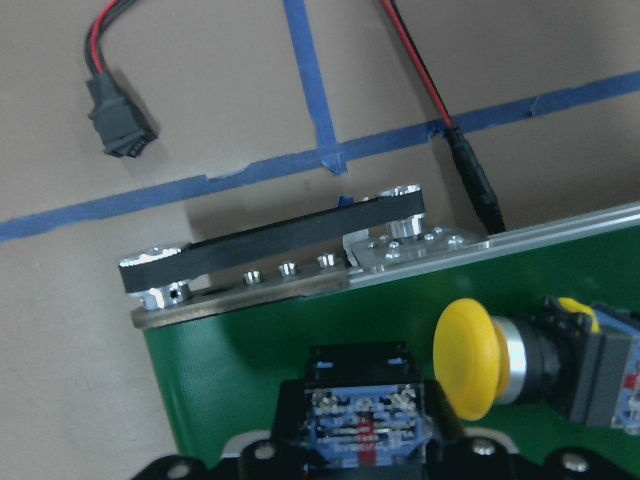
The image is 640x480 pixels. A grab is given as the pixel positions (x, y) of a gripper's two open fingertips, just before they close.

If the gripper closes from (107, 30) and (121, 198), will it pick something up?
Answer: No

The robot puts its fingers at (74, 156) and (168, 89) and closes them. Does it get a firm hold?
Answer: Yes

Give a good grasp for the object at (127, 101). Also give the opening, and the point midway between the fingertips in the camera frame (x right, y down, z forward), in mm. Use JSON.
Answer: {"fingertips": [[73, 126], [147, 80]], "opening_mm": 42, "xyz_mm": [-101, -66, 220]}

